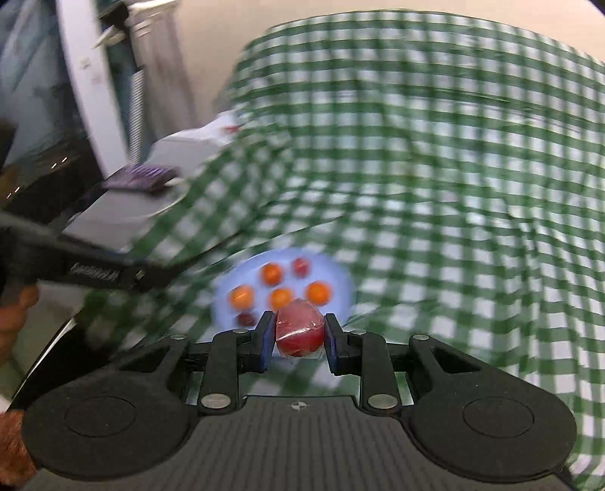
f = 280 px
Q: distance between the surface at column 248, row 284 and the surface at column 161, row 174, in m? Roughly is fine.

About 0.25 m.

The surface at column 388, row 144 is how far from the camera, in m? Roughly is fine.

About 0.61 m.

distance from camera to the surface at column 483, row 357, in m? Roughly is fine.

About 0.30 m.

